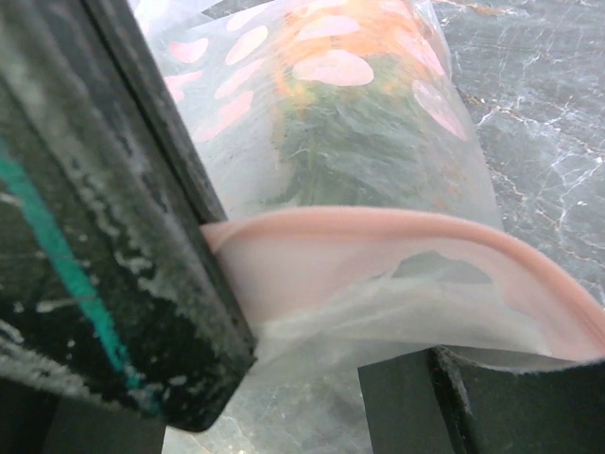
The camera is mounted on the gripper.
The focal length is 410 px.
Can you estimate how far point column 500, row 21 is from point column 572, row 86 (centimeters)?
9.0 cm
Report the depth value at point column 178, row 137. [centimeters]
4.0 cm
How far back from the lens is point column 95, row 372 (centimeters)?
3.8 cm
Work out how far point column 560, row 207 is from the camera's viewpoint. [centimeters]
23.3 cm
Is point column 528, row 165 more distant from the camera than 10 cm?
Yes
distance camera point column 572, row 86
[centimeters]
28.0 cm
